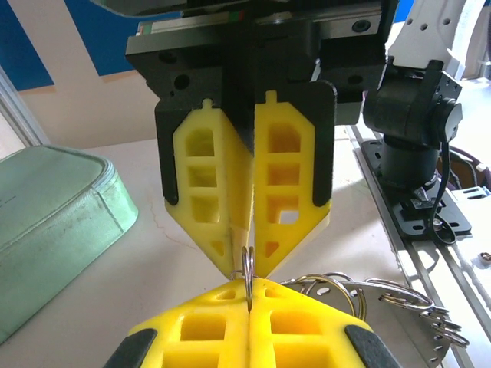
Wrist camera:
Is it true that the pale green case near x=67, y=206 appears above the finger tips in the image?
Yes.
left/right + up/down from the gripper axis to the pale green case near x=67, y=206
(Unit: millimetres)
To center the pale green case near x=67, y=206 on the tool axis, the gripper moves 207 millimetres to the left and 100 millimetres down.
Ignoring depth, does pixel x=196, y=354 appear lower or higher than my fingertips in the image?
Pixel x=196, y=354 is lower in the image.
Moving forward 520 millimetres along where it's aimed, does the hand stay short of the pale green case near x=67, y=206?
No.
